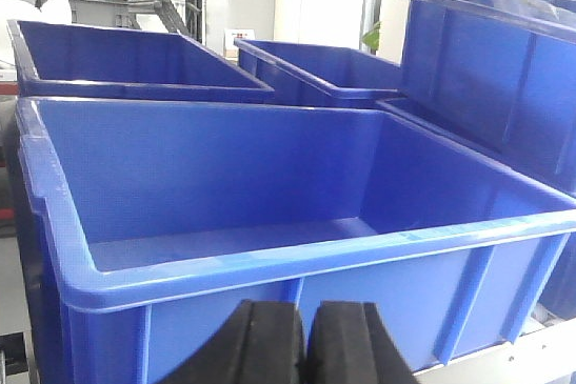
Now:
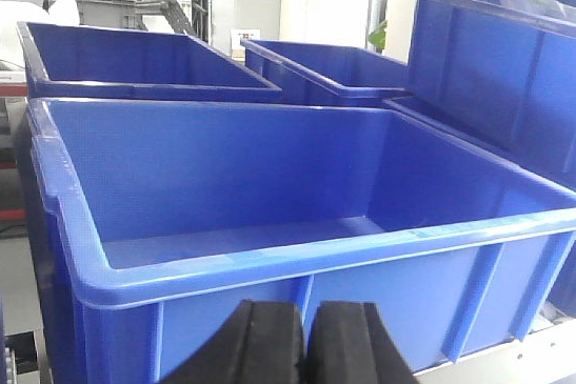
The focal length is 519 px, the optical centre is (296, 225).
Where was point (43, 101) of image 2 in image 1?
[32, 100]
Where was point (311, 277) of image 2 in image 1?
[301, 279]
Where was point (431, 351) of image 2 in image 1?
[422, 354]
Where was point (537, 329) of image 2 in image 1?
[528, 332]
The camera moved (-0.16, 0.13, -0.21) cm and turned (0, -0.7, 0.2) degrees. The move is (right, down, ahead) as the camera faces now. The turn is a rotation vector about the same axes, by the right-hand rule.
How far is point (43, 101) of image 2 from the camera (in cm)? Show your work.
Same point in image 1: (32, 100)
Lens distortion: small
Without the rotation = (32, 100) rotated by (0, 0.7, -0.2) degrees = (40, 102)
Parallax in x = 40 - 43 = -3 px, too small to triangulate
Depth ≈ 52.0 cm
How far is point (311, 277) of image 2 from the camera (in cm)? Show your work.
Same point in image 1: (301, 279)
Lens distortion: small
Without the rotation = (301, 279) rotated by (0, 0.7, -0.2) degrees = (308, 279)
Parallax in x = 308 - 311 = -3 px, too small to triangulate
Depth ≈ 33.7 cm
